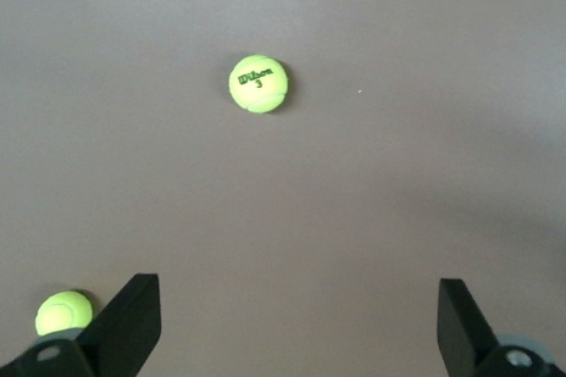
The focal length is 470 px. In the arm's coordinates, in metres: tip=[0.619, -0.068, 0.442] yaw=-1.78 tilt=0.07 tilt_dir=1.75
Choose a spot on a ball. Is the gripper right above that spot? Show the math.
Ball: at (259, 78)
Spot straight below the gripper: (343, 134)
Gap right in the picture ≈ -0.093 m
Gap up in the picture ≈ 0.074 m
Picture right, in the arm's axes = (cos(yaw), sin(yaw)) = (cos(-1.78), sin(-1.78)) = (-0.208, -0.978)
Picture up, in the arm's axes = (-sin(yaw), cos(yaw)) = (0.978, -0.208)
Move = gap right × picture right + gap up × picture up = -0.093 × (-0.208, -0.978) + 0.074 × (0.978, -0.208) = (0.092, 0.076) m
Target = tip + move = (0.619, -0.068) + (0.092, 0.076) = (0.711, 0.008) m
Distance to move = √(0.092² + 0.076²) = 0.119 m
Lined up (within 0.02 m)? 0.119 ≥ 0.02, so no
